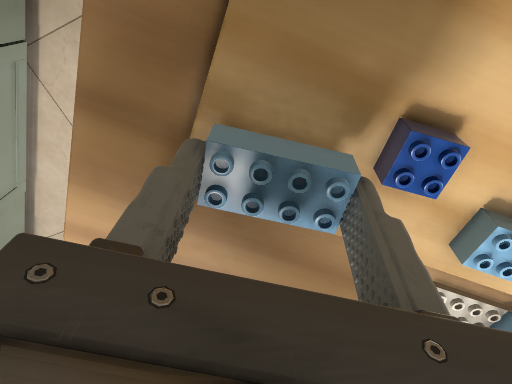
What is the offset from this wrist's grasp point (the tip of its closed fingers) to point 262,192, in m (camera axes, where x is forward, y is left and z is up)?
(-0.010, 0.006, -0.007)

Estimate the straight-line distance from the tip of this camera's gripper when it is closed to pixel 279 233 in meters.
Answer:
0.093

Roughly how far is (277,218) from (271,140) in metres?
0.034

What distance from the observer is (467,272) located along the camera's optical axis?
0.231 metres

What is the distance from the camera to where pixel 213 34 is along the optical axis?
172 mm

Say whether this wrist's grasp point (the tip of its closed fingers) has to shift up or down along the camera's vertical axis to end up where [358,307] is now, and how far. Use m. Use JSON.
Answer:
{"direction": "down", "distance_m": 0.030}

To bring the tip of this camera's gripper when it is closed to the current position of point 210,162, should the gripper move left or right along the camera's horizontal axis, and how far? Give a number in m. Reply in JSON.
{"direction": "left", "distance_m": 0.027}

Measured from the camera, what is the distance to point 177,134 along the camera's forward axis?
0.202 m

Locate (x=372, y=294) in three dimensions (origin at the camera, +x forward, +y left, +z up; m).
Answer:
(0.103, -0.036, -0.032)

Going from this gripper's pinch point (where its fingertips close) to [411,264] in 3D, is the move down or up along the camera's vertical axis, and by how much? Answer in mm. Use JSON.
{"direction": "down", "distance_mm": 29}

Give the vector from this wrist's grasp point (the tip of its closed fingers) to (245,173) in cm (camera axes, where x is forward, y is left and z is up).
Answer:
(-1.4, 1.3, 0.1)

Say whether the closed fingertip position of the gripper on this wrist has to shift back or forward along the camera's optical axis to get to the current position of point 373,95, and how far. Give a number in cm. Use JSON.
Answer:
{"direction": "forward", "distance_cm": 2.0}

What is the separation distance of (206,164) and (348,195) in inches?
2.38

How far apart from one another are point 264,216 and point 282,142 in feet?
0.110

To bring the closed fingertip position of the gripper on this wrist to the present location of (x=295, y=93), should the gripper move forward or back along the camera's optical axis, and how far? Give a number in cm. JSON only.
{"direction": "forward", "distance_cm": 2.1}

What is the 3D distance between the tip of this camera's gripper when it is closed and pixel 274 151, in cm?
1.9

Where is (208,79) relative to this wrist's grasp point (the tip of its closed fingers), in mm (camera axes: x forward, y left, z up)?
(20, 33, 51)

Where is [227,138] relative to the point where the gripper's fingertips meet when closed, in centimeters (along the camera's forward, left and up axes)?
(-1.6, 2.0, 1.5)

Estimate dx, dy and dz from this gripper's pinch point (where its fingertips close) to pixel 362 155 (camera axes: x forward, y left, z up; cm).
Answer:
(3.7, -5.1, 1.4)

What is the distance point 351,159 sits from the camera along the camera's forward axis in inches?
5.76
